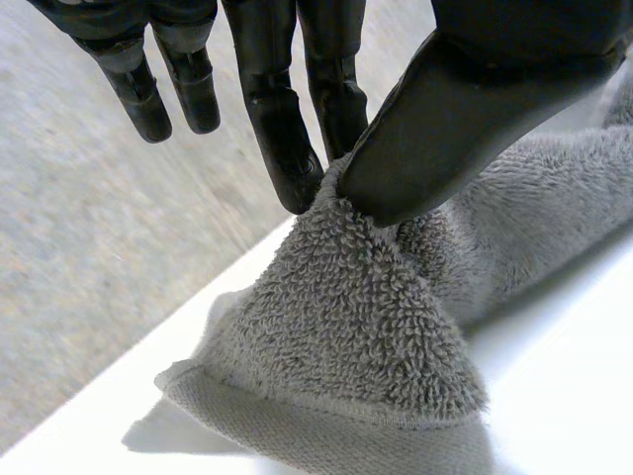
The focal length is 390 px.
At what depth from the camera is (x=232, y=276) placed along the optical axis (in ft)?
2.009

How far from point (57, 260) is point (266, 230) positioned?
0.331 metres

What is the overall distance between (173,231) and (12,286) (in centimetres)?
22.4

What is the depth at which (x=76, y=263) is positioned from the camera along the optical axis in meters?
0.555

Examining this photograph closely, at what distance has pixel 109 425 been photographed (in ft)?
1.241

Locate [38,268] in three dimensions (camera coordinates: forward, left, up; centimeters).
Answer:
(53.0, 38.5, -3.9)

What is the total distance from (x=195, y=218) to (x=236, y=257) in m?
0.099

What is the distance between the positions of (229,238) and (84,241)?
0.223 meters

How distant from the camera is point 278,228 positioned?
740 millimetres

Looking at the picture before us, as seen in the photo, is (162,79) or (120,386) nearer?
(120,386)

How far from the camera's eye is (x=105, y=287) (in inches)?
22.56

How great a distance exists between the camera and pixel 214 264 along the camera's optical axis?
66.6cm

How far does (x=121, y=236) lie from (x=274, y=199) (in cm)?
27.5

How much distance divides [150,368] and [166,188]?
30.2cm

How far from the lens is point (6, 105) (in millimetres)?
525

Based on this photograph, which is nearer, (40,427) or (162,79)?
(40,427)

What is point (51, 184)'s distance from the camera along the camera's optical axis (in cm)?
54.6

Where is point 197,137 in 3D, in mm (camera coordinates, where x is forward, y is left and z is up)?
(669, 208, 179)

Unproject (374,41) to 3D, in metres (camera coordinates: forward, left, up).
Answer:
(0.927, -0.136, 0.480)

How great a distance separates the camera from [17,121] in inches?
20.85
